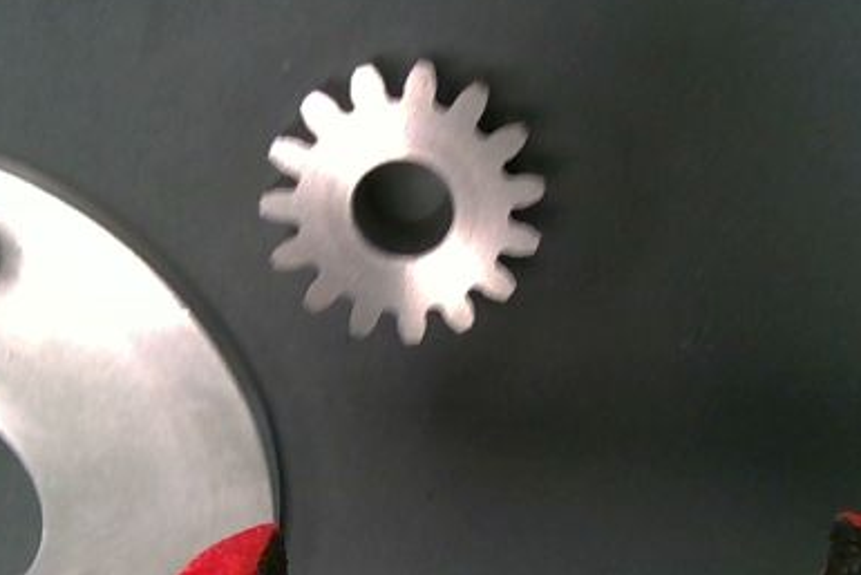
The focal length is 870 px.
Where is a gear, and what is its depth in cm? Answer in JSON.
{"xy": [405, 135], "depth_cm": 12.5}
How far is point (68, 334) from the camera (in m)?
0.151
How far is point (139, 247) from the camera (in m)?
0.149
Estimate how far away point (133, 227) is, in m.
0.151
